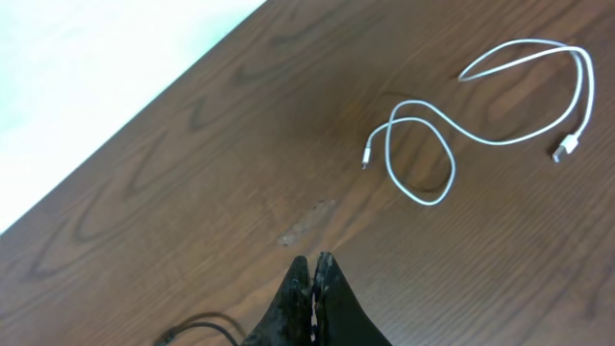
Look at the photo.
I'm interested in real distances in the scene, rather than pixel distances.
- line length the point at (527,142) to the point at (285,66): 30.2 cm
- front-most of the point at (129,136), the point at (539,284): the point at (539,284)
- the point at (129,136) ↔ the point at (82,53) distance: 13.6 cm
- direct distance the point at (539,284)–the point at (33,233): 66.7 cm
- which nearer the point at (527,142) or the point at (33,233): the point at (527,142)
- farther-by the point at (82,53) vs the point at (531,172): 6.4 cm
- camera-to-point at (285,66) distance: 43.1 cm
